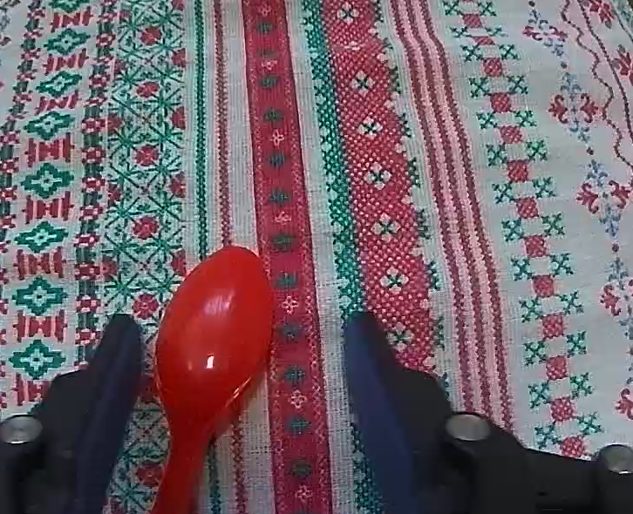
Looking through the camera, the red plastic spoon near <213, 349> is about 0.124 m away.
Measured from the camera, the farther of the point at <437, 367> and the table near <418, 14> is the table near <418, 14>.
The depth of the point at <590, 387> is 0.130 m.
